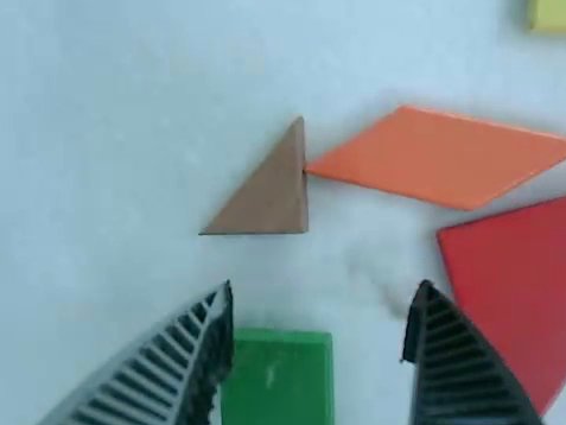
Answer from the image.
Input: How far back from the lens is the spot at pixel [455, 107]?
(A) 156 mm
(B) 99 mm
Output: (A)
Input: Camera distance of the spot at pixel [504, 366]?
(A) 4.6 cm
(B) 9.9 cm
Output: (B)
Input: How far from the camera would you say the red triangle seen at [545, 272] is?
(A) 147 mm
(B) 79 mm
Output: (A)
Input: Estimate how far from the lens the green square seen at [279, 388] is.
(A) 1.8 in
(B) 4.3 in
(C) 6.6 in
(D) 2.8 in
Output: (C)
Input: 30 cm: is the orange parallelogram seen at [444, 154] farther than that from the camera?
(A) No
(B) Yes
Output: (A)
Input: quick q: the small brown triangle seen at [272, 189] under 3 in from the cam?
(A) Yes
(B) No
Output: (B)
